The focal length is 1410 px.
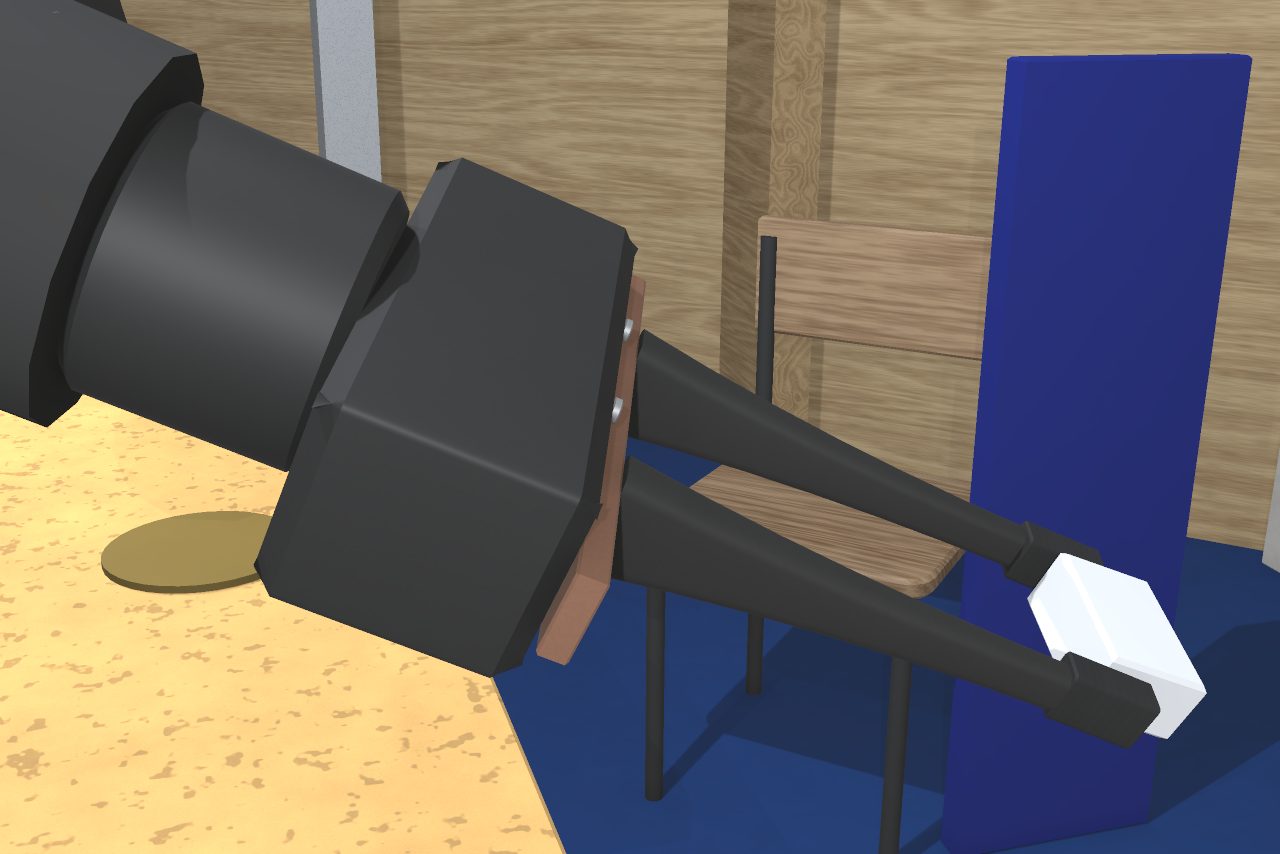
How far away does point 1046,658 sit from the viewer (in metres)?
0.279

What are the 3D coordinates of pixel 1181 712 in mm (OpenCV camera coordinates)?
(113, 59, 293)

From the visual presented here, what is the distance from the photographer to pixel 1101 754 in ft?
6.777

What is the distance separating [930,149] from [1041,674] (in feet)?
10.177

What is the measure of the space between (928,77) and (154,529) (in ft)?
8.993

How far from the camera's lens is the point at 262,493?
2.701 feet

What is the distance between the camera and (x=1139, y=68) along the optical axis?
1739mm

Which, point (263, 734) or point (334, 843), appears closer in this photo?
point (334, 843)

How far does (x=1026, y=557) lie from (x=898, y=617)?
0.206ft

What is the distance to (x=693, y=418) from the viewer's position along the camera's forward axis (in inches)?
12.11

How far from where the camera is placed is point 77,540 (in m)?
0.755

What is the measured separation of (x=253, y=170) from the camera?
25.3 centimetres

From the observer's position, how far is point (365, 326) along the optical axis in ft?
0.804

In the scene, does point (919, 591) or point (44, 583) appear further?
point (919, 591)

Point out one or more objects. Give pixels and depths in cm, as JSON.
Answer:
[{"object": "block", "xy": [1117, 632], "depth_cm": 29.4}]

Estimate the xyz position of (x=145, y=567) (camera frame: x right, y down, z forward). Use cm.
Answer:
(-25.0, 7.1, 71.3)

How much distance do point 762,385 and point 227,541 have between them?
1638mm

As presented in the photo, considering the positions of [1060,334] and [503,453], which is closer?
[503,453]
